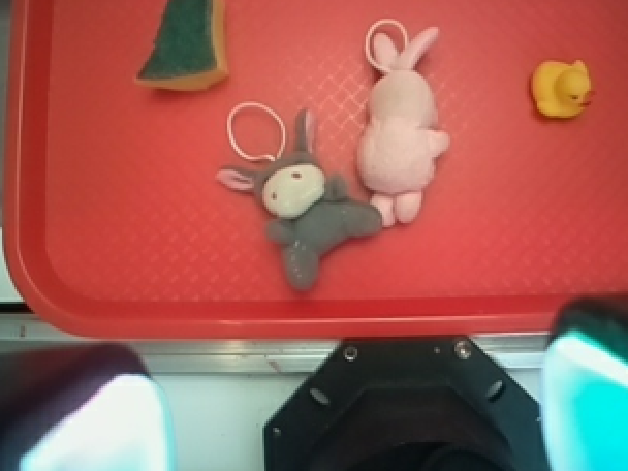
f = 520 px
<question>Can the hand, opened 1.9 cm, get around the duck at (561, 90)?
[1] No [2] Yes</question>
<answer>[1]</answer>
